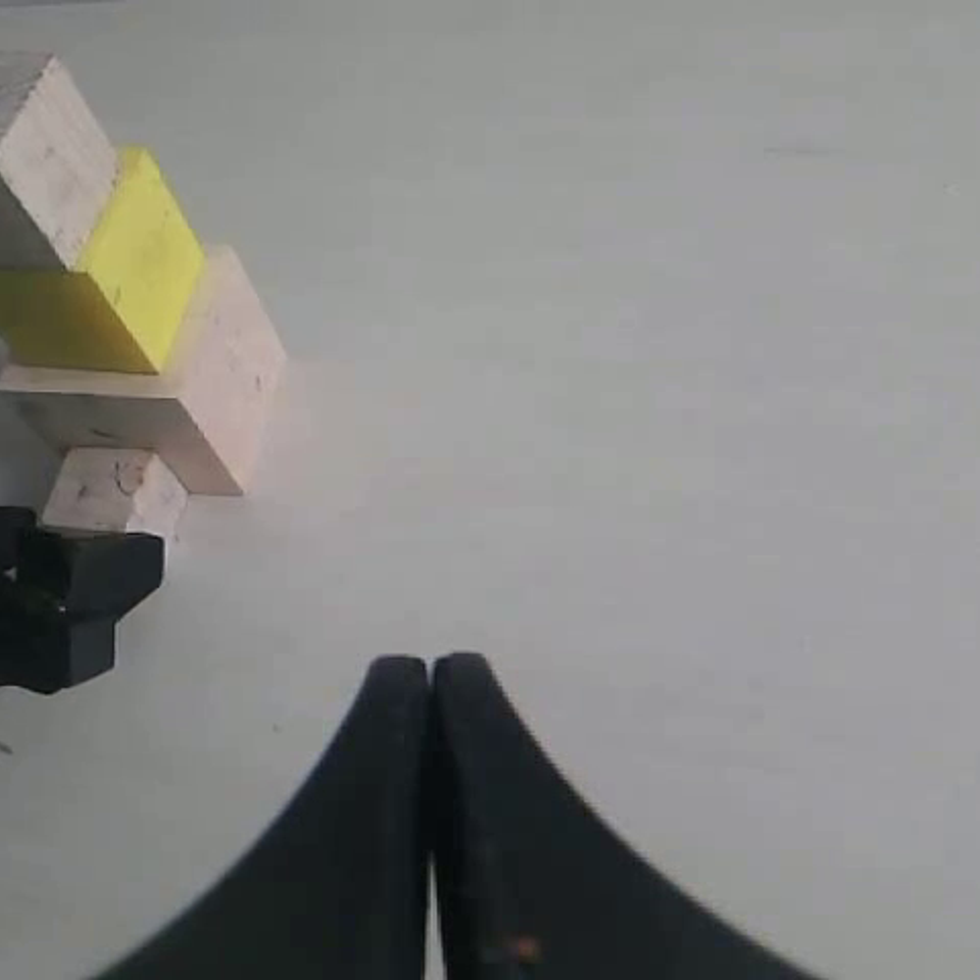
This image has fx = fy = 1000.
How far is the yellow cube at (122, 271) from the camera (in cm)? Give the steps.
True size ≈ 8.2 cm
Opposite edges: (8, 345), (189, 229)
Apparent size = √((189 - 8)² + (345 - 229)²) = 215 px
Depth = focal length · true size / apparent size = 1000 · 8.2 / 215 = 38.1 cm
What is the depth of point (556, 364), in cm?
45.2
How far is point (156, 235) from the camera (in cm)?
37.7
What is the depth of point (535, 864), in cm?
7.5
